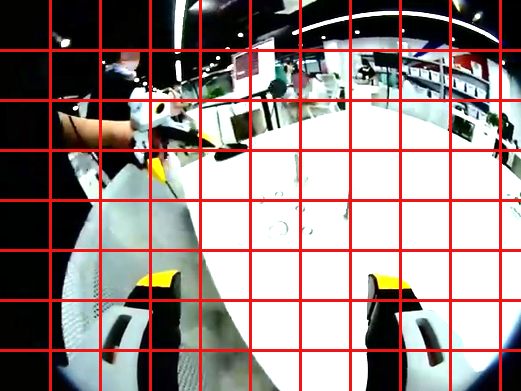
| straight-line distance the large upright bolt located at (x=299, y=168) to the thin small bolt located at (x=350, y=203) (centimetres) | 12.2 |
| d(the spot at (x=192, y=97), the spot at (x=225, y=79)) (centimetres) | 98.3 |
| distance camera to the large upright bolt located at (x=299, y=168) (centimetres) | 31.3 |
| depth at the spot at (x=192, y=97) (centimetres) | 366.6 |
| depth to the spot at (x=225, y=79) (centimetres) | 383.4 |
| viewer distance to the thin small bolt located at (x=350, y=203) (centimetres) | 22.1 |
